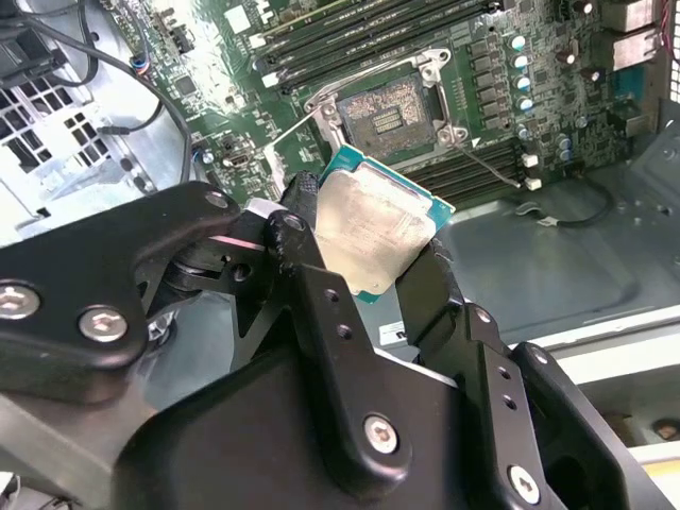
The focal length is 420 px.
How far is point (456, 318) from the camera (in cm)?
12.0
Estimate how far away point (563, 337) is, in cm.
21.2
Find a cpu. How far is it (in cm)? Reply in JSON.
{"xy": [367, 207], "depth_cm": 13.8}
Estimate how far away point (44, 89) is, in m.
0.28
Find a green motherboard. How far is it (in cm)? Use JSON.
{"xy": [553, 96], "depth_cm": 28.5}
